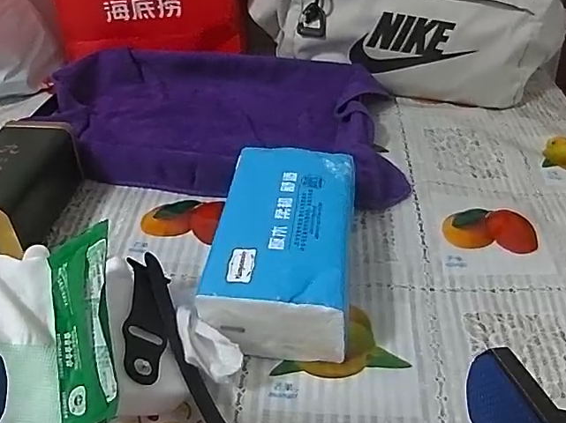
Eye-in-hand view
Which side of the blue tissue pack @ column 284, row 238, left or right in the image, would need padding to protect it from a sideways knock against the green wipes pack @ column 81, row 335?
A: right B: left
B
Suppose the green wipes pack @ column 81, row 335 is moved to where the blue tissue pack @ column 284, row 238 now sits. Which way does it go in the image, left or right?
A: right B: left
A
If I flick the white glove sideways toward whichever left-or-right border of the image is closest, does it go right or left?
A: right B: left
B
Is the pixel column number of the white glove lower than that of the image's centre column?
A: no B: yes
B
